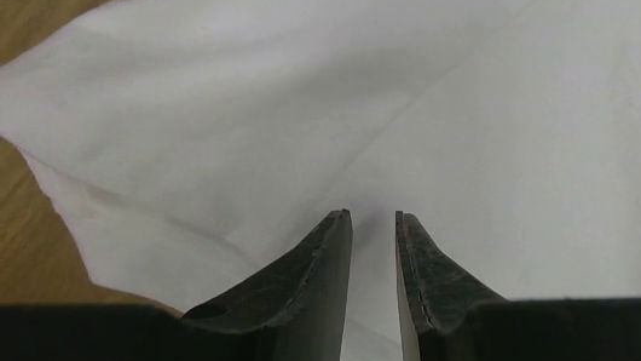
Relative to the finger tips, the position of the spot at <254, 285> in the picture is lower.
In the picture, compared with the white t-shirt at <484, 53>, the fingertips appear lower.
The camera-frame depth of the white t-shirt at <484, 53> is 161 millimeters.
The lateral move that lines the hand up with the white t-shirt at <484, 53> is 38 millimeters to the right.
